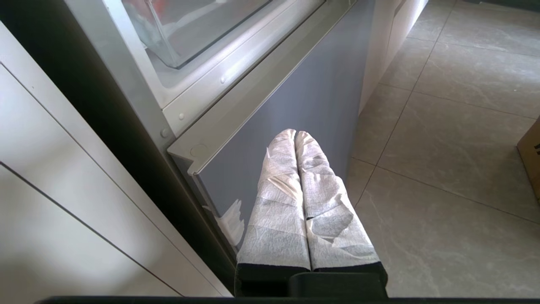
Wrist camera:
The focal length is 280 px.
**Question:** Where along the depth axis is the surface at (x=112, y=115), counting from the camera?
(a) 131 millimetres
(b) 243 millimetres
**Answer:** b

**Question:** quick check: the surface at (x=87, y=197) or the surface at (x=522, y=49) closer to cam?
(a) the surface at (x=87, y=197)
(b) the surface at (x=522, y=49)
**Answer:** a

**Question:** What margin of depth does the surface at (x=165, y=282) have over the surface at (x=14, y=278)?
(a) 174 millimetres
(b) 110 millimetres
**Answer:** a

**Question:** Check: the surface at (x=100, y=69) nearer than 100 millimetres to camera?
(a) Yes
(b) No
**Answer:** b

**Question:** The surface at (x=527, y=189) is how far from the camera?
(a) 527 millimetres
(b) 2136 millimetres
(c) 1061 millimetres
(d) 262 millimetres
**Answer:** c

